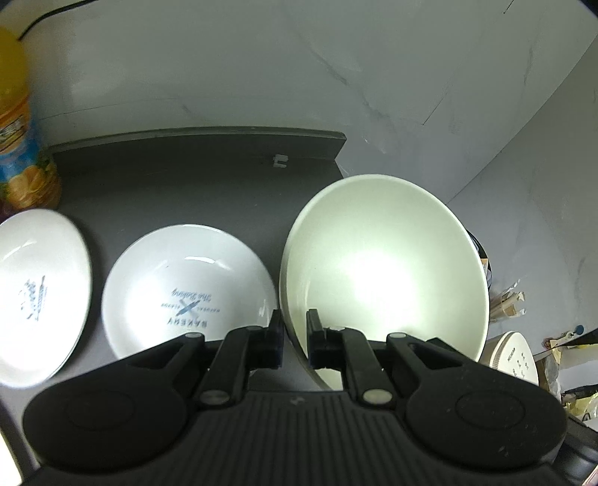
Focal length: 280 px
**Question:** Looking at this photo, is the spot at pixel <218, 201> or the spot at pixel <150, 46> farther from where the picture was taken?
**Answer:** spot at pixel <218, 201>

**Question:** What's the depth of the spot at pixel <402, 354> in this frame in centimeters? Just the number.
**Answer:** 8.0

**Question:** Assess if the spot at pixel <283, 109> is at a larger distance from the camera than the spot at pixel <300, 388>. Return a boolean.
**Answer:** true

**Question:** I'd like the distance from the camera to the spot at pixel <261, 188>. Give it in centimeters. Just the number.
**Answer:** 37.1

